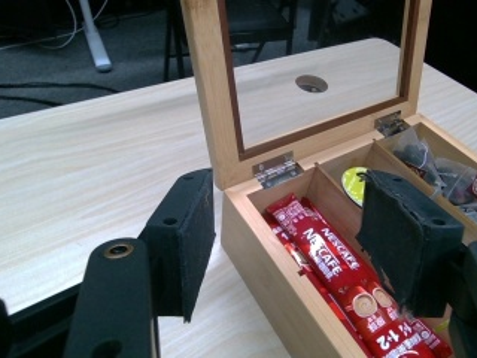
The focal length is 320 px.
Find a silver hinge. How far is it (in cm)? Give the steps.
Position in the image: (279, 169)
Edges: (271, 158), (282, 181)
Size in the image = √((282 − 271)² + (181 − 158)²) = 25 px
Actual size ≈ 2.0 cm
Depth = focal length × actual size / size in the image = 320 × 2.0 / 25 = 25.6 cm
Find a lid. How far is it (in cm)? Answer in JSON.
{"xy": [257, 100], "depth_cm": 23.3}
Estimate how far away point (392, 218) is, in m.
0.09
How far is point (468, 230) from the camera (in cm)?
24.1
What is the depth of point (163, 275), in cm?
7.4
